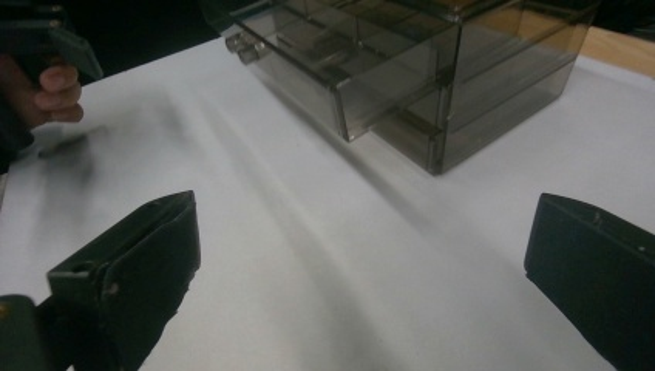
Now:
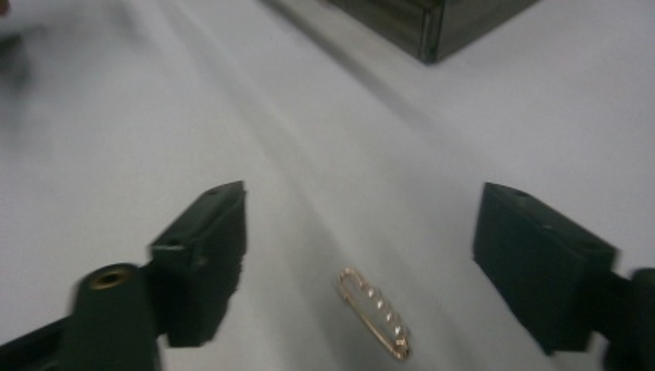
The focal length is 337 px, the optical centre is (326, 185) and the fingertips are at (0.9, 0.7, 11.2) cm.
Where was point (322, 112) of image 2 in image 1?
[343, 215]
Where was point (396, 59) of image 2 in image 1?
[407, 169]
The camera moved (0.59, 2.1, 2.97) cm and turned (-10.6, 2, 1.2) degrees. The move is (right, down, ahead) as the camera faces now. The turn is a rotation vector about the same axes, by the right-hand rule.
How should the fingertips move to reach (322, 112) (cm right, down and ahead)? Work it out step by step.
In image 1: (343, 215)
Lens distortion: small
With the camera's turn undone = (343, 215) rotated by (10.6, -2, -1.2) degrees = (331, 152)
Shift in y = 152 − 112 = 40 px
Pixels from centre = 152 − 185 = -33 px
Depth = (focal length × move down − pixels from centre × move ahead) / shift = (337 × 2.1 − (-33) × 2.97) / 40 = (707.7 − (-98.01)) / 40 = 805.71 / 40 = 20.1 cm
Right of the camera = (x − centre x) × depth / focal length = (322 − 326) × 20.1 / 337 = -0.2 cm
Down from the camera = (y − centre y) × depth / focal length = (112 − 185) × 20.1 / 337 = -4.4 cm
From the fingertips = (right, down, depth) − fingertips = (-0.2, -4.4, 20.1) − (0.9, 0.7, 11.2) = (-1.1, -5.1, 8.9) cm
Between the fingers? no
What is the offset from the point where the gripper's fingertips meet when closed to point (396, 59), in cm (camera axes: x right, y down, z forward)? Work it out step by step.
In image 1: (407, 169)
Lens distortion: small
With the camera's turn undone = (407, 169) rotated by (10.6, -2, -1.2) degrees = (396, 104)
Shift in y = 104 − 59 = 45 px
Pixels from centre = 104 − 185 = -81 px
Depth = (focal length × move down − pixels from centre × move ahead) / shift = (337 × 2.1 − (-81) × 2.97) / 45 = (707.7 − (-240.57)) / 45 = 948.27 / 45 = 21.1 cm
Right of the camera = (x − centre x) × depth / focal length = (396 − 326) × 21.1 / 337 = 4.4 cm
Down from the camera = (y − centre y) × depth / focal length = (59 − 185) × 21.1 / 337 = -7.9 cm
From the fingertips = (right, down, depth) − fingertips = (4.4, -7.9, 21.1) − (0.9, 0.7, 11.2) = (3.5, -8.6, 9.9) cm
Between the fingers? no
